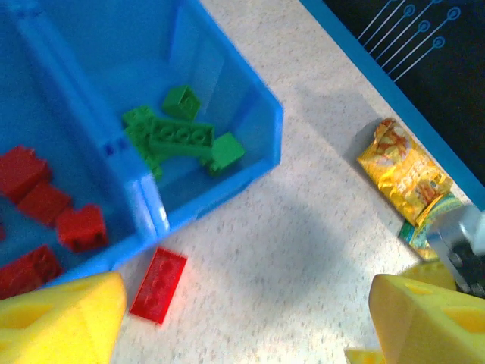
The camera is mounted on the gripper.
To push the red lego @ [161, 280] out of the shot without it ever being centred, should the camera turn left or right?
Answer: Right.
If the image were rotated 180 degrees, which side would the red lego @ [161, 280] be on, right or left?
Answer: Right.
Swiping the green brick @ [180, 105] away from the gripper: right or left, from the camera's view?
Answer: Left.
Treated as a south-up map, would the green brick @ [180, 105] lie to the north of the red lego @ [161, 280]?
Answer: No.
